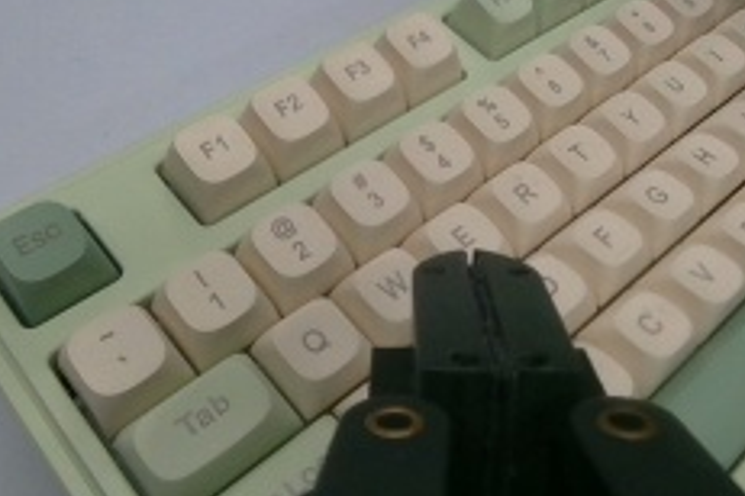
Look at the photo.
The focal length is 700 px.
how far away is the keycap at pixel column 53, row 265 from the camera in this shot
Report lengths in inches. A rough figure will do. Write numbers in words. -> Five inches.
